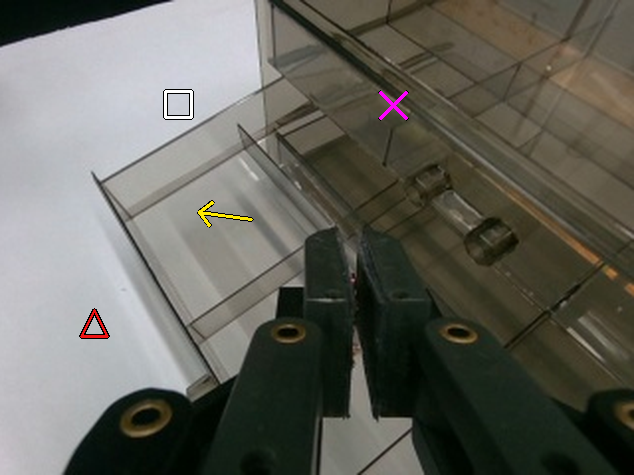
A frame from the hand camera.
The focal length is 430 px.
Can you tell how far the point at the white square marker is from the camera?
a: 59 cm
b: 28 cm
b

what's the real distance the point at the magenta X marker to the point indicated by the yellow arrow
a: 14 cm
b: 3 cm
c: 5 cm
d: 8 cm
a

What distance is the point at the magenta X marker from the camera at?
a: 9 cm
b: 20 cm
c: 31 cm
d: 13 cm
d

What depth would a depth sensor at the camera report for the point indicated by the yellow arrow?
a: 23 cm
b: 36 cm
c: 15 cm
a

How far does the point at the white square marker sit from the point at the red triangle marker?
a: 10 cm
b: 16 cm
b

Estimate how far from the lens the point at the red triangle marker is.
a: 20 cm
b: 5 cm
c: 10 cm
a

